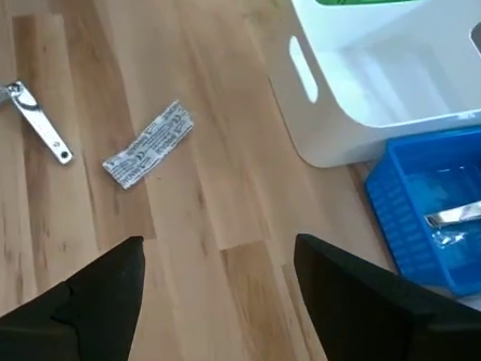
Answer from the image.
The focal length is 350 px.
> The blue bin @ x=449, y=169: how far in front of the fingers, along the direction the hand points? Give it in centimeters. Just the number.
21.2
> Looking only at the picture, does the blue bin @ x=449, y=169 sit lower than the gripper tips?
no
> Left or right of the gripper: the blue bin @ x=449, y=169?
right
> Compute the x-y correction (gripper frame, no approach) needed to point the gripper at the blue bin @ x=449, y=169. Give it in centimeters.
right by 22.6, down by 4.2
